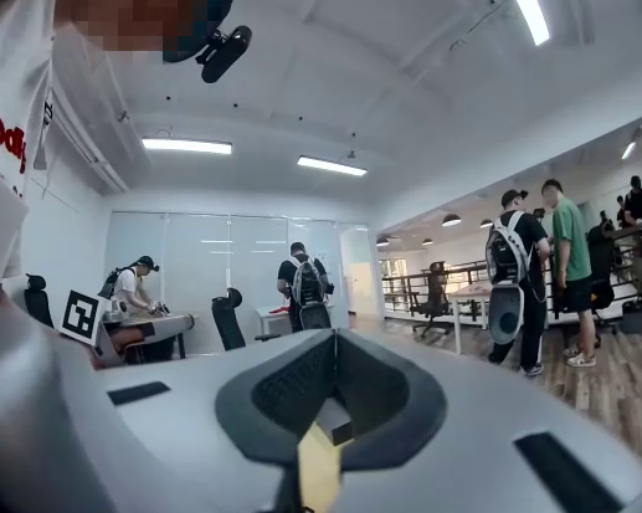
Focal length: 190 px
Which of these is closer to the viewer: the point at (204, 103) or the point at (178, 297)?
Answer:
the point at (204, 103)
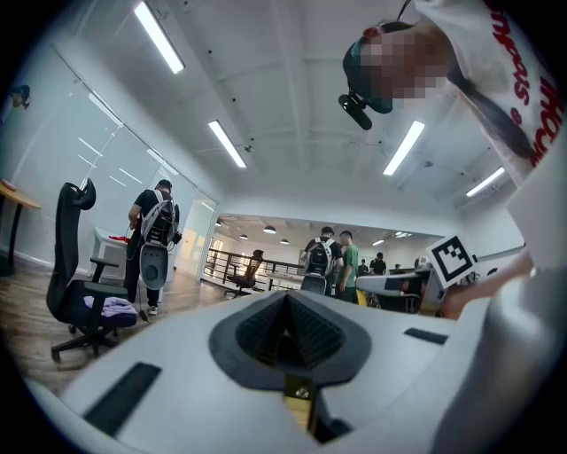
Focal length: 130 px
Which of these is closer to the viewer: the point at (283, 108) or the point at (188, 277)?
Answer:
the point at (283, 108)
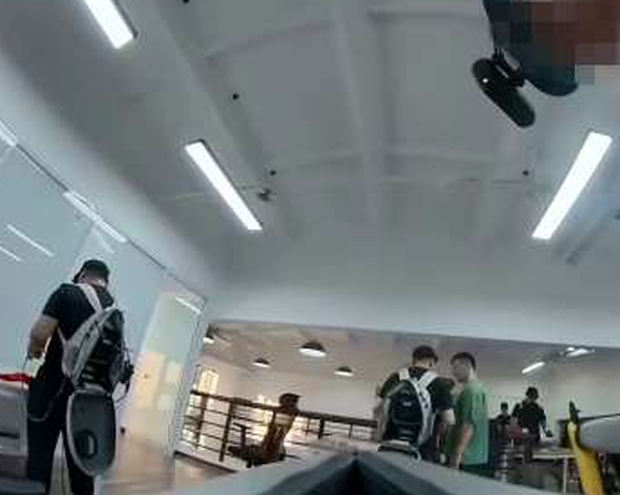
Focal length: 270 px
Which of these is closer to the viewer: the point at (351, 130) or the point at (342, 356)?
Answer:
the point at (351, 130)
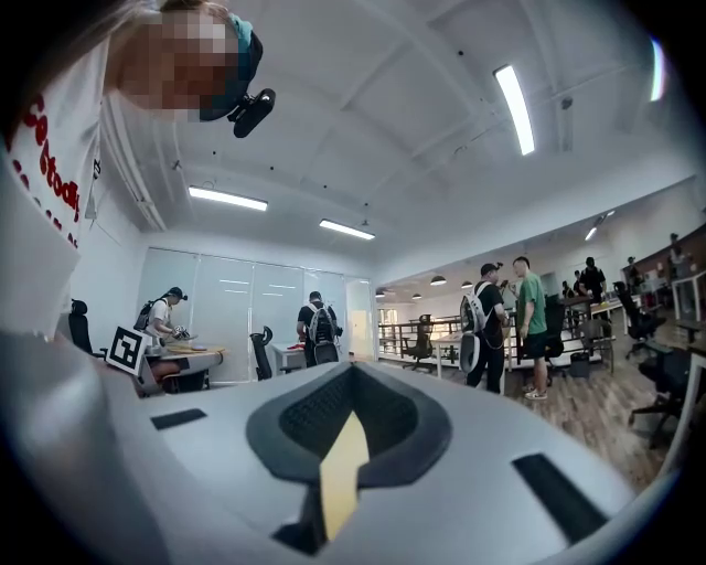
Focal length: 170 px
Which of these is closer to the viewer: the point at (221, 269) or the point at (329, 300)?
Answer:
the point at (221, 269)
